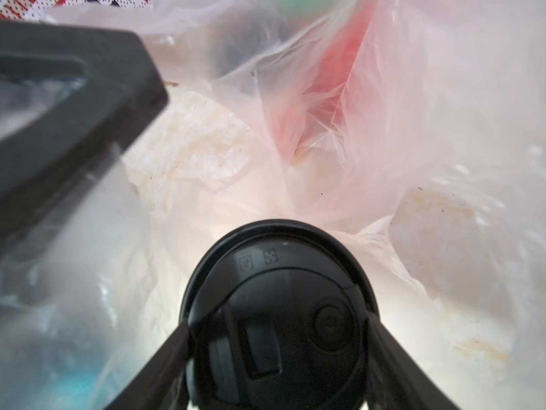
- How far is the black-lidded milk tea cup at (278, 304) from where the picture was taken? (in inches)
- 3.5 in
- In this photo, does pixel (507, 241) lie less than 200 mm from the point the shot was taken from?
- no
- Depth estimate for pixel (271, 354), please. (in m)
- 0.083 m
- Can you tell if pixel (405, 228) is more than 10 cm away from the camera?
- yes
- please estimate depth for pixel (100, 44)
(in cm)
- 6.0 cm
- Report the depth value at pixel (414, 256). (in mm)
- 268 mm
